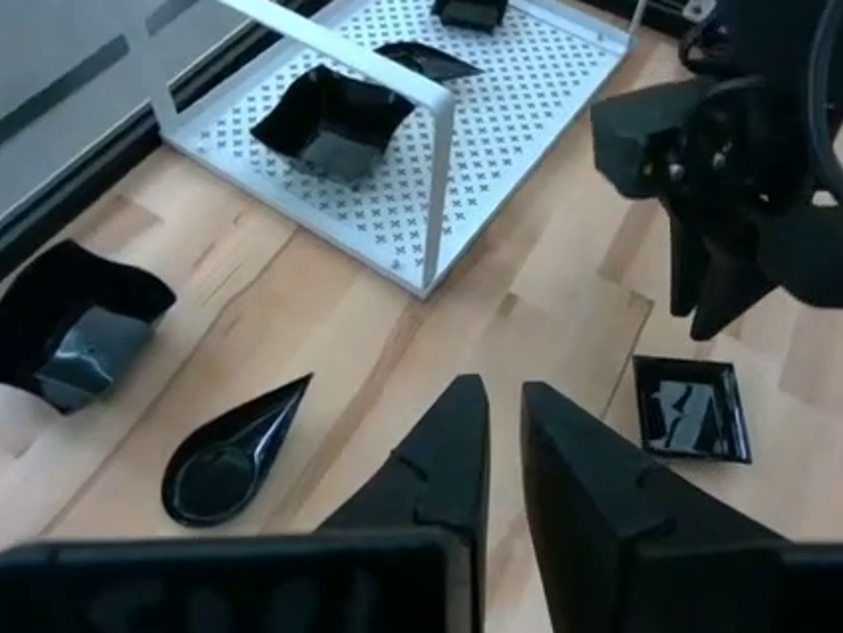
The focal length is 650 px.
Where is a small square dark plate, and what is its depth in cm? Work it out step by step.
Location: (688, 389)
Opposite edges: (639, 405), (742, 413)
Span in pixels = √((742 - 639)² + (413 - 405)²) = 103 px
Actual span ≈ 6.0 cm
Depth = focal length · actual span / span in pixels = 650 · 6.0 / 103 = 37.9 cm
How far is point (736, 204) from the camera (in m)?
0.287
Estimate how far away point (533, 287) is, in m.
0.421
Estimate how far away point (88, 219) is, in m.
0.424
